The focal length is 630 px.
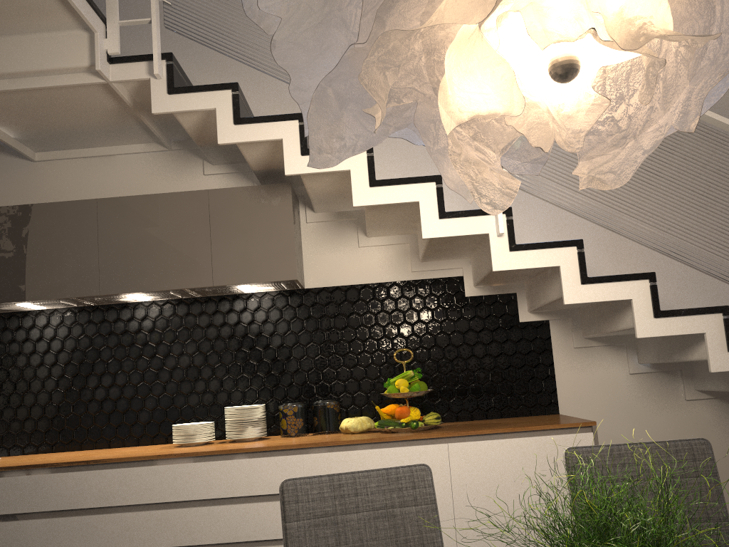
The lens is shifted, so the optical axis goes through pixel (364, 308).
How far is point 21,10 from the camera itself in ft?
8.78

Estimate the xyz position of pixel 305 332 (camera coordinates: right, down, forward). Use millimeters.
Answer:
(-338, 142, 3625)

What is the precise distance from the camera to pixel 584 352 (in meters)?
3.60

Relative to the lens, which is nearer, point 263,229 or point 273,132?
point 273,132

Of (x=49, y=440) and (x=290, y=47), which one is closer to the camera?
(x=290, y=47)

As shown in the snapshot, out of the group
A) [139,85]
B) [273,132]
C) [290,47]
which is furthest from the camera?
[139,85]

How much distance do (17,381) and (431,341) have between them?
94.2 inches

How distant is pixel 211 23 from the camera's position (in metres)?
2.85

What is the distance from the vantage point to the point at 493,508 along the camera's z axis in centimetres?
292

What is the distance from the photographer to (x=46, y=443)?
11.8 ft

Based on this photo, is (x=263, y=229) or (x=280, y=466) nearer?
(x=280, y=466)

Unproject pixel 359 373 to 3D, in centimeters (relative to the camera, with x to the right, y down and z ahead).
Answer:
(-3, 37, 359)

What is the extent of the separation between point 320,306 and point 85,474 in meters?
1.48

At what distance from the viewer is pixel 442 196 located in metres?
2.79

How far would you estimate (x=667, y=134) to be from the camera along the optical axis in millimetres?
1382

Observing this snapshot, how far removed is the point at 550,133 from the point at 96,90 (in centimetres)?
259

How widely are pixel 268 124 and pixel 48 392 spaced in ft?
6.75

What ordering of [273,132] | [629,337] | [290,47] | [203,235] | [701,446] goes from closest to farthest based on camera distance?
1. [290,47]
2. [701,446]
3. [273,132]
4. [203,235]
5. [629,337]

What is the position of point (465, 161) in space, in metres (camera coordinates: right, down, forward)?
(0.19, -0.28, 1.21)

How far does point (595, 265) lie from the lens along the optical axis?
12.0 ft

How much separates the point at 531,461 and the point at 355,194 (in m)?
1.48

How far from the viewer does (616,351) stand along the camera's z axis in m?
3.59

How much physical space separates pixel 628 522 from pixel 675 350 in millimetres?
2334
